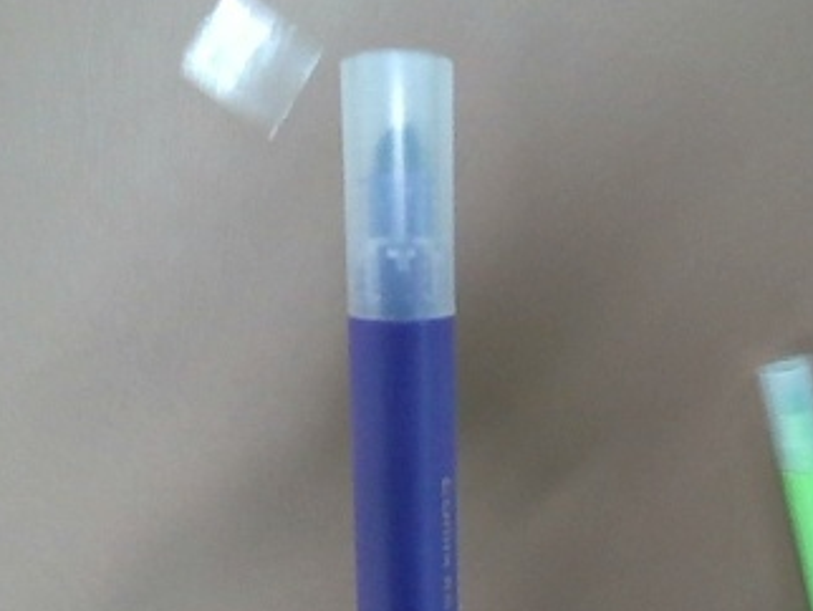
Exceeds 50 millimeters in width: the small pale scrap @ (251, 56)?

No

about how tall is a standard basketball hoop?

the rim of a standard basketball hoop is 10 feet, or about 3 meters, off the ground.

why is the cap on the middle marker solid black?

it isn't, it's whitish and see-through

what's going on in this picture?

a bluish-purple marker with a translucent cap is in the middle, with a pale see-through piece at the upper left and part of a bright green marker-like thing at the right edge.

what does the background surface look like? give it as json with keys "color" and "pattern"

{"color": "brownish grey", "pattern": "plain"}

